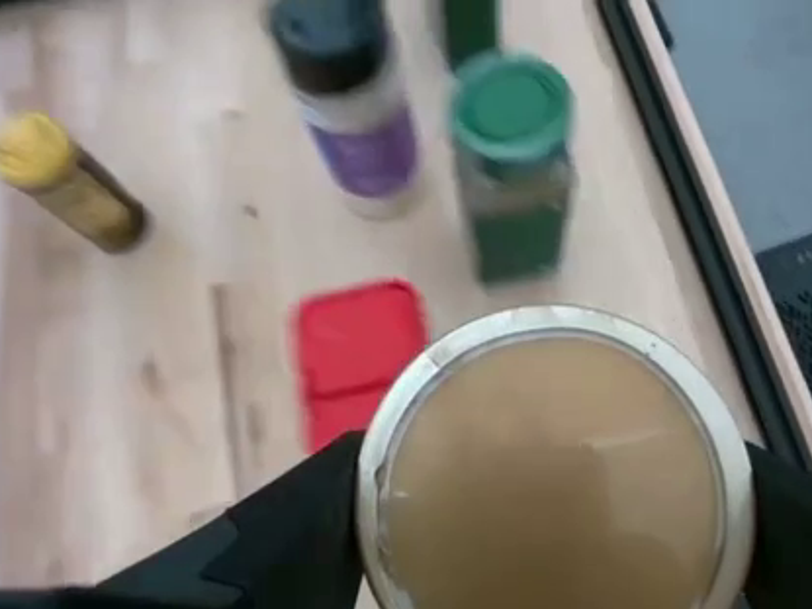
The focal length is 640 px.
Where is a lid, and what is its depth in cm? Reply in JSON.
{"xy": [327, 32], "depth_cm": 22.6}
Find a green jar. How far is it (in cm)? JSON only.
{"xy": [515, 100], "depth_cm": 21.9}
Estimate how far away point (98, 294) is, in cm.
48.5
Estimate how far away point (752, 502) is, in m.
0.092
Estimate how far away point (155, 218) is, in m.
0.503
